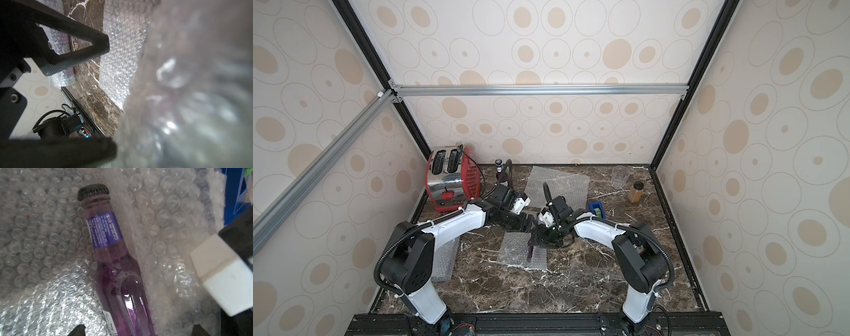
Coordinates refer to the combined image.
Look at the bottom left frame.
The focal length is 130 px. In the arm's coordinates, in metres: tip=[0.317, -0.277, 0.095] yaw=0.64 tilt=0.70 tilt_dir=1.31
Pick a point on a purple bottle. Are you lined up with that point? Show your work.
Purple bottle: at (120, 271)
Going straight down, the gripper lands at: (123, 317)
Offset right in the image ≈ -0.001 m
Offset up in the image ≈ 0.038 m
Image right, in the arm's axes = (cos(yaw), sin(yaw)) = (cos(0.64), sin(0.64)) = (0.802, 0.597)
Image up, in the arm's axes = (-sin(yaw), cos(yaw)) = (-0.597, 0.802)
Move = offset right × image right + offset up × image up = -0.001 × (0.802, 0.597) + 0.038 × (-0.597, 0.802) = (-0.023, 0.030) m
Target = tip + move = (0.317, -0.277) + (-0.023, 0.030) = (0.294, -0.247) m
Distance to move = √((-0.023)² + 0.030²) = 0.038 m
Lined up (within 0.02 m)? 0.038 ≥ 0.02, so no
